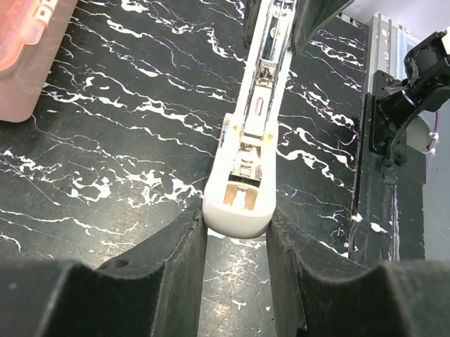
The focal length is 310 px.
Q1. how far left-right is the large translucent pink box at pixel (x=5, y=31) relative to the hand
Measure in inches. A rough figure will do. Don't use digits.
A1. Eight inches left.

